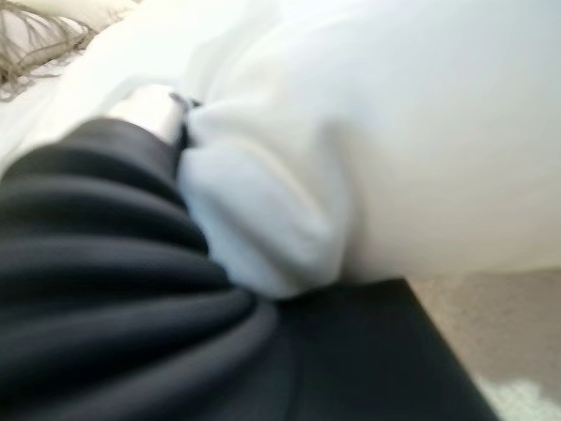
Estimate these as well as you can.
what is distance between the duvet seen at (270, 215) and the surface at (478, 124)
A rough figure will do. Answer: Around 2 inches
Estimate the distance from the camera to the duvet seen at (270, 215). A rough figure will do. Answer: Around 3 inches
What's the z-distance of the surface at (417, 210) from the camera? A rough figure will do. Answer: Around 3 inches
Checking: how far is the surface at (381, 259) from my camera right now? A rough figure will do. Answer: Around 4 inches
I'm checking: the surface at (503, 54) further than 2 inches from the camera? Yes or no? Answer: Yes
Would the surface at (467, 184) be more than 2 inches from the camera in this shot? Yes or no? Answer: Yes
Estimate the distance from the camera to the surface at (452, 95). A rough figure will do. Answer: Around 3 inches
